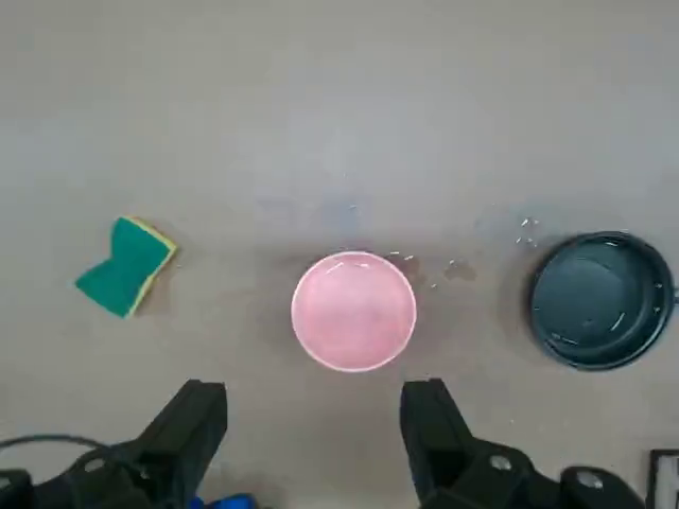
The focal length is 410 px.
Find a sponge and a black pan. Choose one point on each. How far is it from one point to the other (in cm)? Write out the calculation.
Sponge: pixel (125, 266), depth ≈ 48.2 cm
Black pan: pixel (602, 300), depth ≈ 48.9 cm
Difference in the image plane ≈ 56.9 cm
Depth difference = 48.9 - 48.2 = 0.7 cm
Straight-line distance = sqrt(difference in the image plane^2 + depth difference^2) = sqrt(56.9^2 + 0.7^2) = 56.9 cm
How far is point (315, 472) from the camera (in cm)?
53.2
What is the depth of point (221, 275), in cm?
49.3
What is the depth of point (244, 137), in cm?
46.8
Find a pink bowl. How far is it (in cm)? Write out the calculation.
Location: (352, 310)
Opposite edges: (291, 311), (416, 311)
Apparent size = 416 - 291 = 125 px
Actual size ≈ 13.7 cm
Distance from the camera = focal length * actual size / apparent size = 410 * 13.7 / 125 = 44.9 cm
